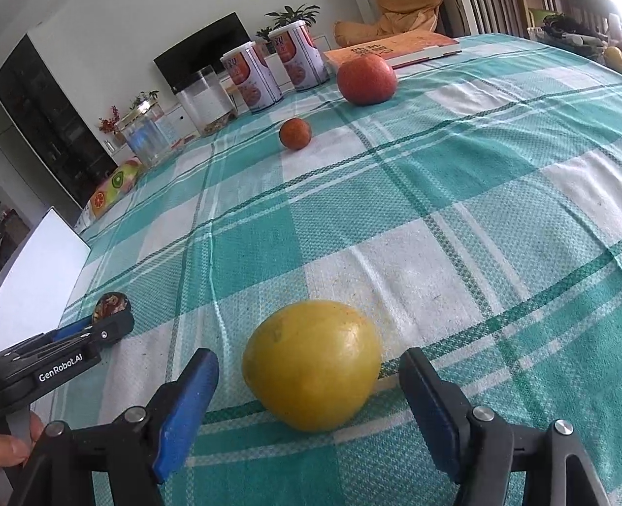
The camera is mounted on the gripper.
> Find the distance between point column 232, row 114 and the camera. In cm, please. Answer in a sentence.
I'd estimate 49.3 centimetres.
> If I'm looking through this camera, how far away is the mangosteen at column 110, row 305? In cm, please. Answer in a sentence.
The mangosteen at column 110, row 305 sits about 20.7 centimetres away.
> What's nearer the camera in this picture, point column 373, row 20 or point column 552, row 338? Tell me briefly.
Closer: point column 552, row 338
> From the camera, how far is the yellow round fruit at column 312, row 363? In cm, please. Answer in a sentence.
It's roughly 9.5 centimetres from the lens.
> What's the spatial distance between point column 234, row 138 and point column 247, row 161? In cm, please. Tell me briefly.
10.9 centimetres
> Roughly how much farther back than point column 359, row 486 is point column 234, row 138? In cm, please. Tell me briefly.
Estimated 32.0 centimetres.
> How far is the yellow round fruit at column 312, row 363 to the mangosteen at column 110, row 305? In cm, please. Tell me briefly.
19.9 centimetres or so.
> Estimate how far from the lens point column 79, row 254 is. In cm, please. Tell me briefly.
Looks like 36.1 centimetres.
